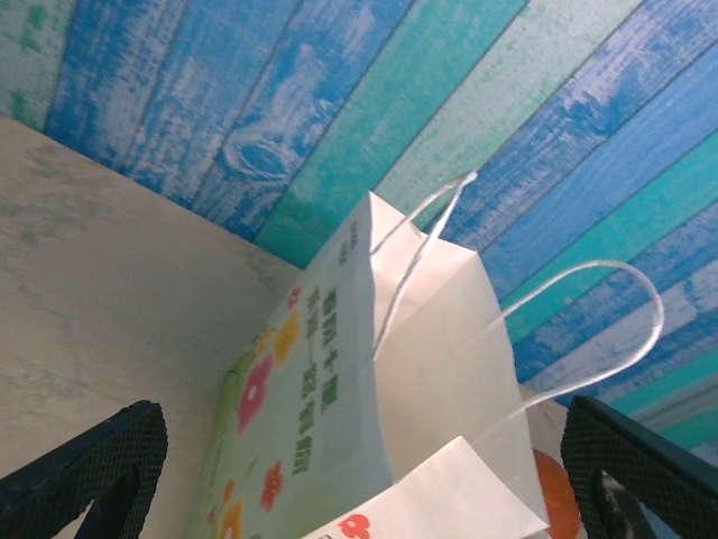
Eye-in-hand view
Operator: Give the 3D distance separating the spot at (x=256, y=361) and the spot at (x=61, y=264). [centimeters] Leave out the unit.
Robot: 22.6
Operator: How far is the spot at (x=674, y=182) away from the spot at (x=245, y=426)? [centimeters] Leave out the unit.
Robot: 59.8
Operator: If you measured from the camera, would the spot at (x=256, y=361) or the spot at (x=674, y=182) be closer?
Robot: spot at (x=256, y=361)
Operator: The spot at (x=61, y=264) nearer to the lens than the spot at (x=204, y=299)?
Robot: yes
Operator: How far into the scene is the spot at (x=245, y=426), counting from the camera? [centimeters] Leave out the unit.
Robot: 33.8
